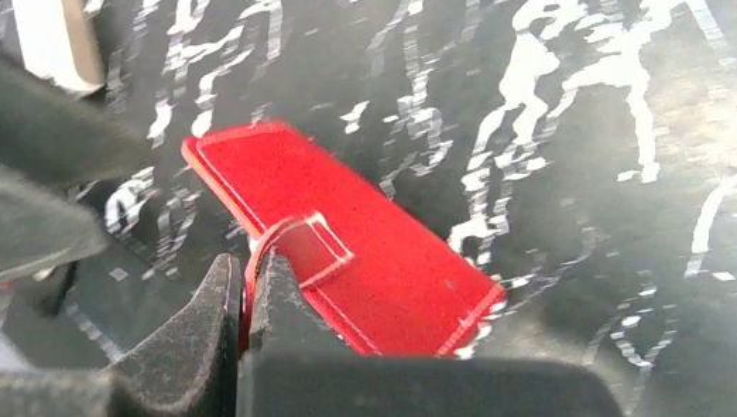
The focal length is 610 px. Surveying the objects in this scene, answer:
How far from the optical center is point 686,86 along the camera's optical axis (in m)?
0.253

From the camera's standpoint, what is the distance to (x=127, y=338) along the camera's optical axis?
379mm

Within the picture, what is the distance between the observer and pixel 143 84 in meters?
0.379

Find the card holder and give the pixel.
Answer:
(377, 267)

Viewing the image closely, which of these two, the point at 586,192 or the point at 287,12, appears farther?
the point at 287,12

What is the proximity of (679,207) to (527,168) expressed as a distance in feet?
0.193

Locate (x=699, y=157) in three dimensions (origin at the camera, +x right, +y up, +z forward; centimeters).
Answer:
(12.5, 2.0, 25.1)

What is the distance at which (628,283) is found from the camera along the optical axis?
0.852ft

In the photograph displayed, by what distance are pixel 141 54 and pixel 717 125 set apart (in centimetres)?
31.5

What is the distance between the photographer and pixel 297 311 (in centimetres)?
10.3

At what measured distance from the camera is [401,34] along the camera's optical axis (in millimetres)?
304

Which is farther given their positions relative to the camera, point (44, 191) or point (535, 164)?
point (535, 164)

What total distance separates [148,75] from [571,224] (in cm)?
26.5

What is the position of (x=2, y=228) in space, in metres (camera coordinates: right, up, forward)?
(-0.108, -0.006, 0.167)

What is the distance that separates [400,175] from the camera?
302 mm

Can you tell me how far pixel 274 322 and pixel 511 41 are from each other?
0.724ft

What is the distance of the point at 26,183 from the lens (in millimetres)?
168
